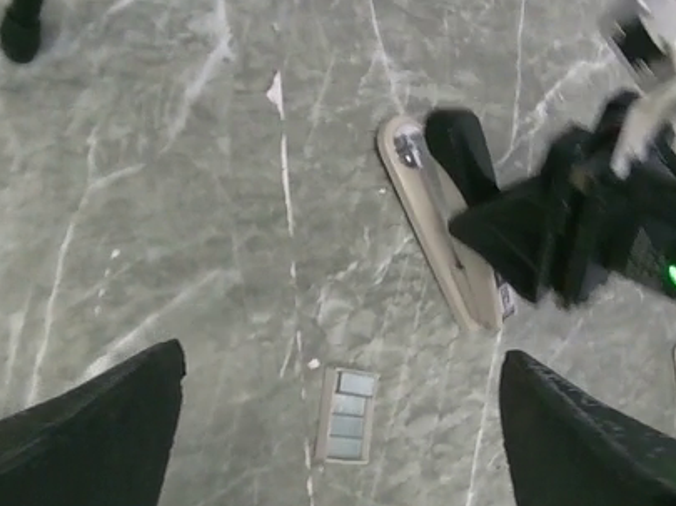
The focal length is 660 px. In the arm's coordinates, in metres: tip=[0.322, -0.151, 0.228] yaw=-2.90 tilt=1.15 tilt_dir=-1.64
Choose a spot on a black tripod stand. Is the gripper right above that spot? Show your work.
Black tripod stand: pixel (20, 27)
Going straight down, the gripper lands at: (111, 374)
Gap right in the picture ≈ -0.060 m
Gap up in the picture ≈ 0.153 m
Picture right, in the arm's axes = (cos(yaw), sin(yaw)) = (cos(-2.90), sin(-2.90)) = (-0.971, -0.239)
Picture up, in the arm's axes = (-sin(yaw), cos(yaw)) = (0.239, -0.971)
Move = gap right · picture right + gap up · picture up = -0.060 · (-0.971, -0.239) + 0.153 · (0.239, -0.971) = (0.095, -0.134) m
Goal = tip + move = (0.322, -0.151) + (0.095, -0.134) = (0.417, -0.285) m
Length of the move = √(0.095² + (-0.134)²) = 0.164 m
Lined up (within 0.02 m)? 0.164 ≥ 0.02, so no
